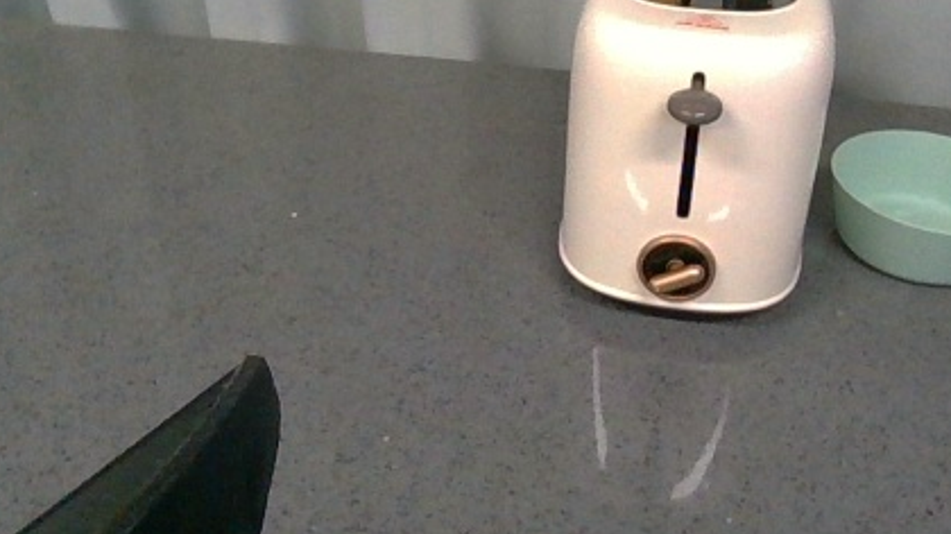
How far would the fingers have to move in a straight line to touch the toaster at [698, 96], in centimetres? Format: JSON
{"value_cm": 29.9}
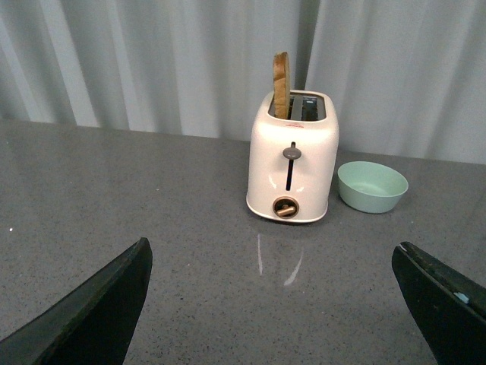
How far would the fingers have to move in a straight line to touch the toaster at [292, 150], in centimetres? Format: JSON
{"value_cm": 30.1}
